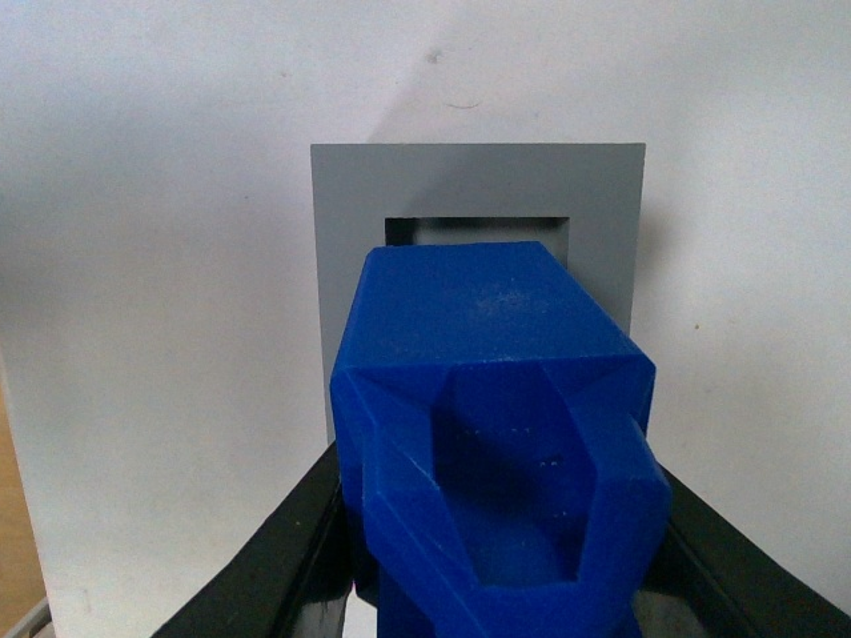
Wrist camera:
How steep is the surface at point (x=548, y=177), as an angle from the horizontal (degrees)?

Approx. 9 deg

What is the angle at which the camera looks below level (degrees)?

Approx. 79 deg

